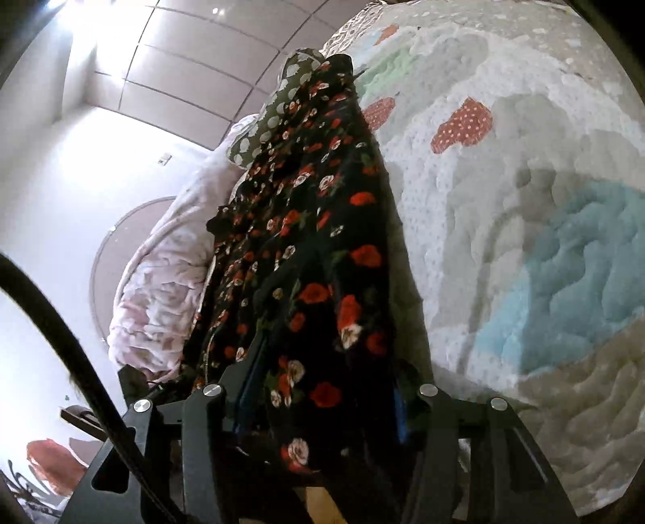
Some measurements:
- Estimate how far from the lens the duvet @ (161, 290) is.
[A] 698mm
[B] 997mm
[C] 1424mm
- A
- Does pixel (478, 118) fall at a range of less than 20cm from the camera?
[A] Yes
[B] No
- A
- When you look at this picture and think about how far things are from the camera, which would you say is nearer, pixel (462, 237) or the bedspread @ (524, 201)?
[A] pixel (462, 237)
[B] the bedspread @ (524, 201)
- B
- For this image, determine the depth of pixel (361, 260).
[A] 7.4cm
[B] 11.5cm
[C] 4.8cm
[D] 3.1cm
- B
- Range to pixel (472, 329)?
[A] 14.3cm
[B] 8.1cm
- B
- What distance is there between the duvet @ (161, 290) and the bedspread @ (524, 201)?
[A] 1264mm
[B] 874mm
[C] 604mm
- B
